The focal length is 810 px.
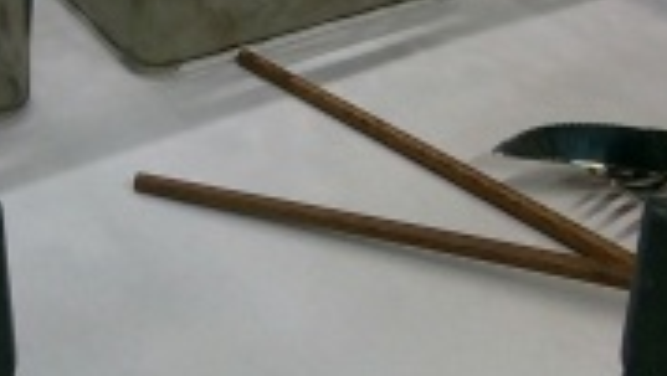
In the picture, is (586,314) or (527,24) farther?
(527,24)

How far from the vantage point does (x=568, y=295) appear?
0.213 m

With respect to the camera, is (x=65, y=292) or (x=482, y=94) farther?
(x=482, y=94)

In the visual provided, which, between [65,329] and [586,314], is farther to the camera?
[586,314]

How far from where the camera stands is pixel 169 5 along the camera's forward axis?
0.739ft

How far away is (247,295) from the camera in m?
0.186

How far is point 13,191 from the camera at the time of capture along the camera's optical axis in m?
0.191

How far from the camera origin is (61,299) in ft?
0.563

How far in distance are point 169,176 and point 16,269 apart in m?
0.049

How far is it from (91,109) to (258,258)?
0.224ft

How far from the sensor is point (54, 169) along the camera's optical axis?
0.200m

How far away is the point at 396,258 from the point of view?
208 millimetres

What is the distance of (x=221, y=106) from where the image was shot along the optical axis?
23.7 cm

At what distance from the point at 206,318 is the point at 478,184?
0.094m

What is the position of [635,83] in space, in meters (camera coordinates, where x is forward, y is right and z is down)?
(0.308, 0.110, -0.038)

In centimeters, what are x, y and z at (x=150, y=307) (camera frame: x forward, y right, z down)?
(17.6, -4.1, 2.6)

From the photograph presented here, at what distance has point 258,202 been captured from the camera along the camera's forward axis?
8.10 inches

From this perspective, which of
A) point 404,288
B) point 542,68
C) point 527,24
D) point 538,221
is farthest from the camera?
point 527,24

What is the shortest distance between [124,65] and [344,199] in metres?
0.079

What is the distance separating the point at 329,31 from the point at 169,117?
0.079m

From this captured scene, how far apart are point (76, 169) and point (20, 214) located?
0.84 inches

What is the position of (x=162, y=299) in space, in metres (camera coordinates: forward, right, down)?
(0.179, -0.039, 0.025)

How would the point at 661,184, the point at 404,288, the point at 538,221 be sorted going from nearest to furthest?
1. the point at 404,288
2. the point at 538,221
3. the point at 661,184
